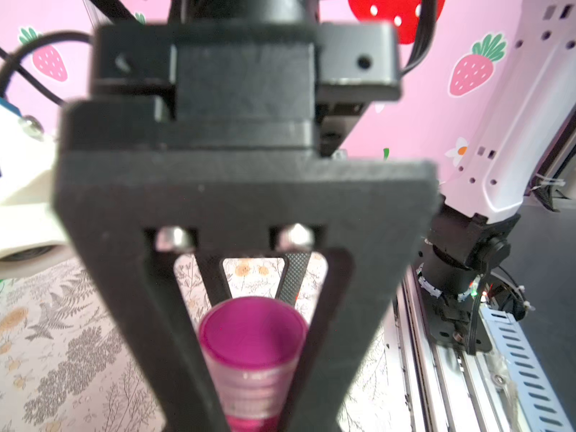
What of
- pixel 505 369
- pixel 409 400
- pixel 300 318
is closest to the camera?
pixel 300 318

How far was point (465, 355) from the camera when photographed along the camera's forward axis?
1.052ft

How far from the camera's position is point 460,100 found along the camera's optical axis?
0.520m

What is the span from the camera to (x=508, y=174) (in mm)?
256

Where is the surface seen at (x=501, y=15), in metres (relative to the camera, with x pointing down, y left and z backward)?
(-0.306, -0.345, -0.448)

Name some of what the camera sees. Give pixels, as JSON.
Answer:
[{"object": "magenta lid", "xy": [250, 330]}, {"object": "paint jar", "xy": [253, 359]}]

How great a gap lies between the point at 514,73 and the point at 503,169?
7.7 centimetres

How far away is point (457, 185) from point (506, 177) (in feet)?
0.153

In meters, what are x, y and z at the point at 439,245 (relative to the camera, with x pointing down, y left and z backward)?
(0.038, -0.198, -0.345)

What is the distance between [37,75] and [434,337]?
2.695 feet

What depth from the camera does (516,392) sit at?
11.41 inches

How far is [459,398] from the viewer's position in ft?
0.938

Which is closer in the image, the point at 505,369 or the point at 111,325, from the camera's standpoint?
the point at 505,369

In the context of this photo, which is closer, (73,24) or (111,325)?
(111,325)

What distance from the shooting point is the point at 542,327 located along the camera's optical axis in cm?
35.0

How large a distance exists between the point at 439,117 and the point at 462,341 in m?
0.409

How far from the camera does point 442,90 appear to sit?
51.4 cm

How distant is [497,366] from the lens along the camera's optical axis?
12.15 inches
